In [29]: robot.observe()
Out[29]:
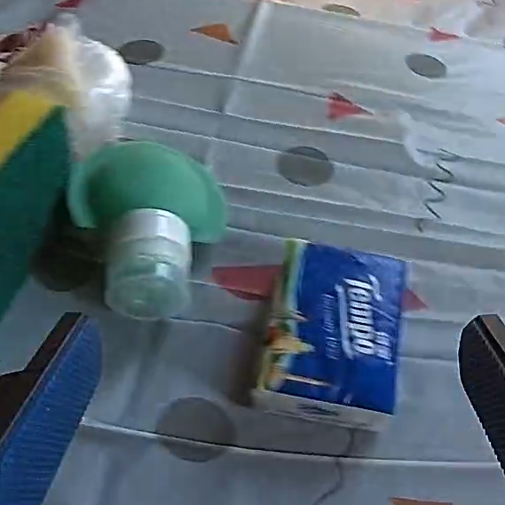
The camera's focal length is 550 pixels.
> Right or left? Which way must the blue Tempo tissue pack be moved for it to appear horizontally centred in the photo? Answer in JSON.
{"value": "left"}
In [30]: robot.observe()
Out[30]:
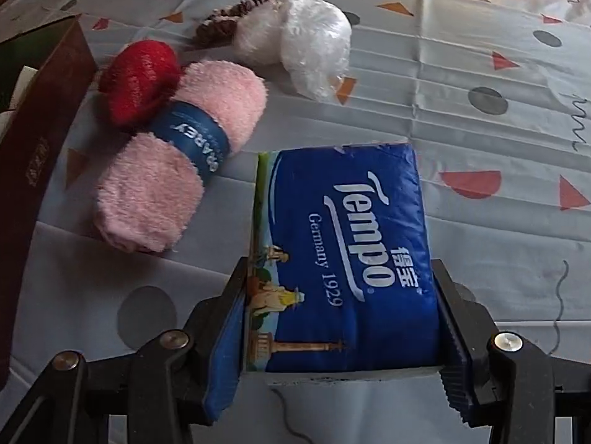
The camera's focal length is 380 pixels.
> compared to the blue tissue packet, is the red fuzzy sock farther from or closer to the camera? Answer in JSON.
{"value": "farther"}
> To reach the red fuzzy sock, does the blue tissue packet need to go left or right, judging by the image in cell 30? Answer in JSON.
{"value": "left"}
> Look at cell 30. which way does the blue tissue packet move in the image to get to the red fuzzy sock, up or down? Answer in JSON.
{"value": "up"}
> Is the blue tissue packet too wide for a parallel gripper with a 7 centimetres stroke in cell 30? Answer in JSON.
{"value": false}
